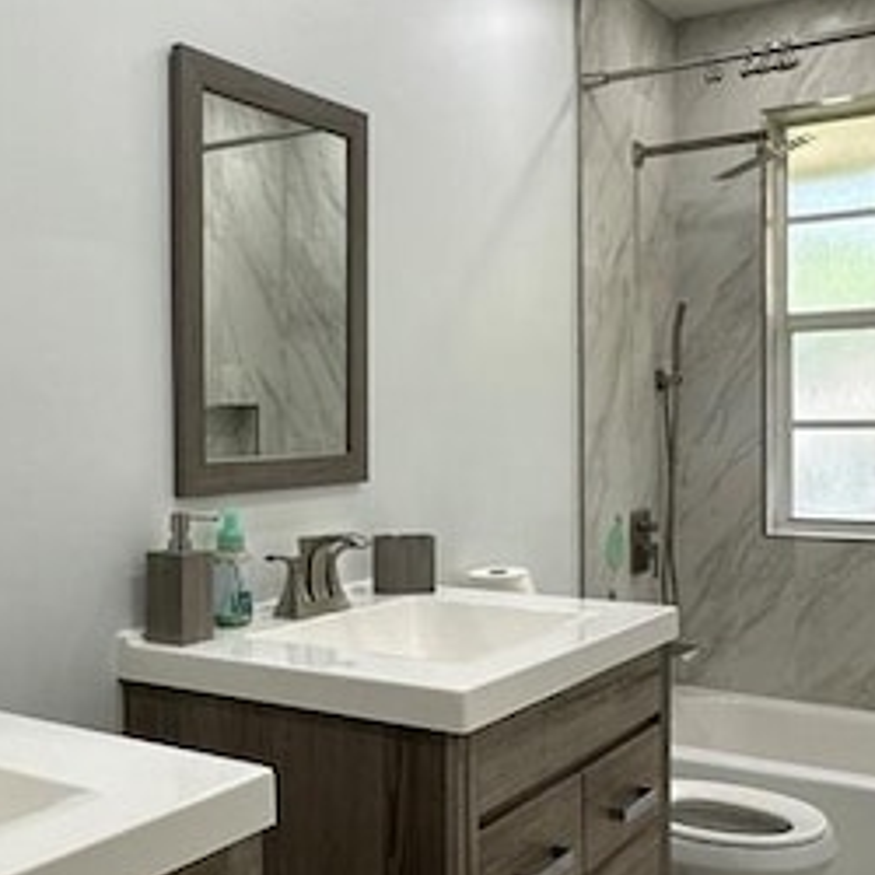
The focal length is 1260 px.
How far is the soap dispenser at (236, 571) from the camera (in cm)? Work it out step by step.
Endpoints: (229, 511), (236, 630)
Actual span ≈ 18.5 cm
Span in pixels = √((236 − 229)² + (630 − 511)²) = 119 px
Distance = focal length × actual span / span in pixels = 1260 × 18.5 / 119 = 195.9 cm
